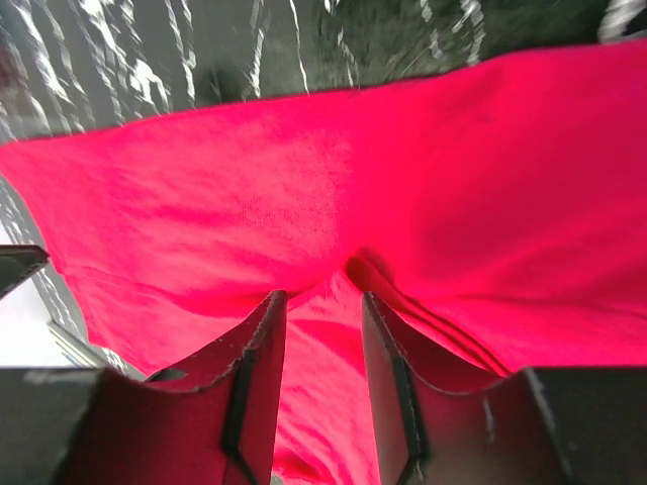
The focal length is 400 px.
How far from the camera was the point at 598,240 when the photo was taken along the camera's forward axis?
0.116 m

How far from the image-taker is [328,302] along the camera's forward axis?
0.181 meters

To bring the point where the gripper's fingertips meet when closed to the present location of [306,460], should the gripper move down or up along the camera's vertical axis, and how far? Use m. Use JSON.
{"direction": "down", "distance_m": 0.148}

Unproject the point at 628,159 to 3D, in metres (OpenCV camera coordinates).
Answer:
(0.080, -0.023, 0.104)

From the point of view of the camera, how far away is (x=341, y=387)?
0.779 feet

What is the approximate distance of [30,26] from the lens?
282mm

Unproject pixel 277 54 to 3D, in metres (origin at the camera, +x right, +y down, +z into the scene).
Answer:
(-0.021, -0.080, 0.164)

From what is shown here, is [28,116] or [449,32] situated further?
[28,116]

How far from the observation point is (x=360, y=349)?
0.627 feet

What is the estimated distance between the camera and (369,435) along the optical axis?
24.2 cm

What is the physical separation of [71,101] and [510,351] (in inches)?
13.15

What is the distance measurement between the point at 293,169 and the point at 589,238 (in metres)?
0.117

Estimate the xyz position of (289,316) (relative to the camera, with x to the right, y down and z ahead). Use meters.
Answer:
(-0.020, 0.036, 0.205)

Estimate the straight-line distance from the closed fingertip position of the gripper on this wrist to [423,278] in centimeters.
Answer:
4.2

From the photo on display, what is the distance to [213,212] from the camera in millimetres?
235

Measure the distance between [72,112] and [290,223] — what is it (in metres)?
0.225

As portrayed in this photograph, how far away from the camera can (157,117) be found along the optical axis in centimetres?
22.8

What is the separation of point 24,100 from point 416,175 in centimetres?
37.7

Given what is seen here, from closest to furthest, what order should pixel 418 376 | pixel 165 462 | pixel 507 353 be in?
pixel 165 462, pixel 418 376, pixel 507 353

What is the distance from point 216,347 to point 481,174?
97 mm

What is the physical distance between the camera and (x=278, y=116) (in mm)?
172

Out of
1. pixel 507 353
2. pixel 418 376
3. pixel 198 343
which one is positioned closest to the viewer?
pixel 418 376

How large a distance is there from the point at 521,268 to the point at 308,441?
0.753 feet

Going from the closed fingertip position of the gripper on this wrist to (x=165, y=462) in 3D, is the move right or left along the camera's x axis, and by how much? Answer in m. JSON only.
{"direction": "left", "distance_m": 0.018}

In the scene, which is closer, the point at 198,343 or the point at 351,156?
the point at 351,156

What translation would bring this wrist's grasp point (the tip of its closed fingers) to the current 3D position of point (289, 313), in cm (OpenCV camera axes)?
(-1.8, 1.5, 5.3)
